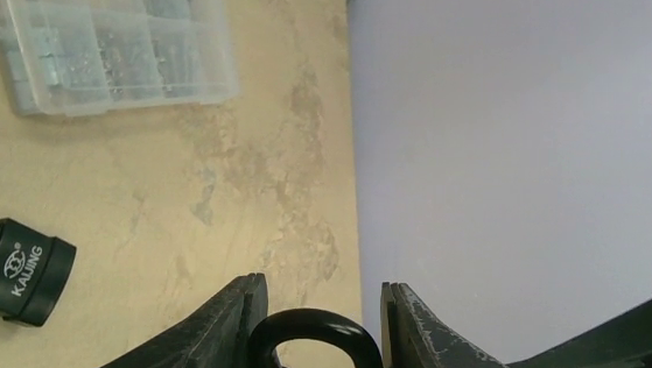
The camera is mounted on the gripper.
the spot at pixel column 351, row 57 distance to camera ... 0.897 meters
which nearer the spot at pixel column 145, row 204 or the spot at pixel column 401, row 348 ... the spot at pixel column 401, row 348
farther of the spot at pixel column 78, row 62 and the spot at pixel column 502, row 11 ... the spot at pixel column 502, row 11
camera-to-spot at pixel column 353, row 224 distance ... 0.785 meters
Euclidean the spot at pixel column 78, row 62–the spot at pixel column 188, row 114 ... 0.150 meters
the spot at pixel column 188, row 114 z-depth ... 0.490 meters
